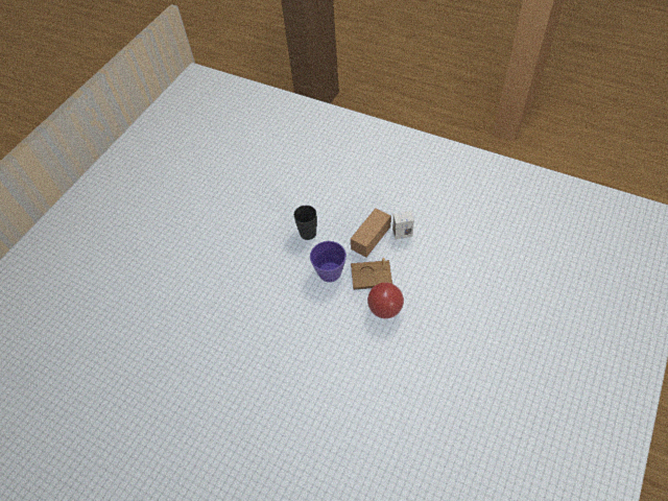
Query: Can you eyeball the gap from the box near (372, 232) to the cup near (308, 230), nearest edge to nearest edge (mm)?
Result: 76
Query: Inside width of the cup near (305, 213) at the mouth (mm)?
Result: 44
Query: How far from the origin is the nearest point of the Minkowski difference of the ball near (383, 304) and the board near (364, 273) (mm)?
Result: 21
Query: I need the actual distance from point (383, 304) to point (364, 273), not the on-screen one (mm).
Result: 116
